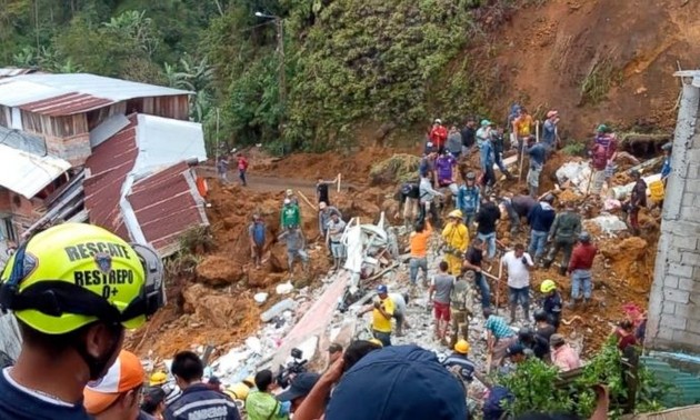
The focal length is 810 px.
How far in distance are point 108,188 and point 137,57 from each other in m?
16.6

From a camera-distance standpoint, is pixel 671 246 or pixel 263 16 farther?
pixel 263 16

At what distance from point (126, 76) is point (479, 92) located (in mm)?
16810

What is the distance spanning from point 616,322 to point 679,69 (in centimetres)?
970

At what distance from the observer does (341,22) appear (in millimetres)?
24250

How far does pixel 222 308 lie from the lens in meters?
15.2

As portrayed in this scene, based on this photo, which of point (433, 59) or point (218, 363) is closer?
point (218, 363)

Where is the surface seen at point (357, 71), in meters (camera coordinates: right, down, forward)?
(0.21, -4.10, 23.88)

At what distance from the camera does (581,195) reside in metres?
15.6

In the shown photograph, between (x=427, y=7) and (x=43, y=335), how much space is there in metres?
21.8

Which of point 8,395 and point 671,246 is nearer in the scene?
point 8,395

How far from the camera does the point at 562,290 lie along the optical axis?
41.1 ft

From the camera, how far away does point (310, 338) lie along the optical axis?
12.8m

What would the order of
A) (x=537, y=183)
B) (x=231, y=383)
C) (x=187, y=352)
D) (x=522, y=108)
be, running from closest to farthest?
1. (x=187, y=352)
2. (x=231, y=383)
3. (x=537, y=183)
4. (x=522, y=108)

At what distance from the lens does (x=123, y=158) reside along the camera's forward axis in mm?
19016

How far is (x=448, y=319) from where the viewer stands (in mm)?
11344

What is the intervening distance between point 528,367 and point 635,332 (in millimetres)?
2642

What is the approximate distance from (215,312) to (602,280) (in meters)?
7.00

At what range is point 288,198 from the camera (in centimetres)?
1547

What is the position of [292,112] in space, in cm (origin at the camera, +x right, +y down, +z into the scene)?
(-179, -304, 2517)

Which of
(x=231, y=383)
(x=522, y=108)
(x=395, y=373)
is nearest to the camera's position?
(x=395, y=373)

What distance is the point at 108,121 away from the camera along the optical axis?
1994cm

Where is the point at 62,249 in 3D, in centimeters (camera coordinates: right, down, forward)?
(-84, 12, 236)
